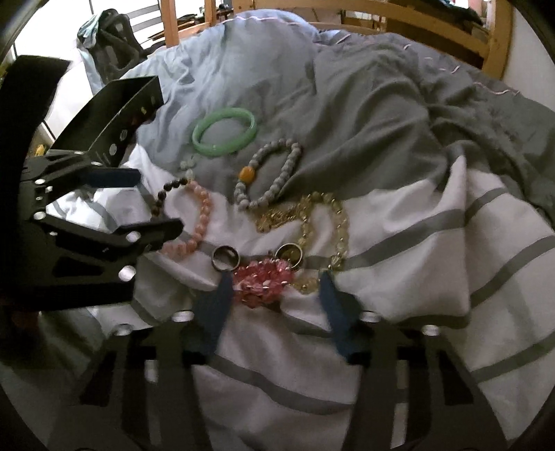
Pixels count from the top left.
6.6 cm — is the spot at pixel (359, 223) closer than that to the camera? No
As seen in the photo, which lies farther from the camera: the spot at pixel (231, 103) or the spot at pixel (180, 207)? The spot at pixel (231, 103)
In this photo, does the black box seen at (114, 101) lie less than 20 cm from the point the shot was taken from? No
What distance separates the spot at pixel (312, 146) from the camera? Approximately 17.7 cm
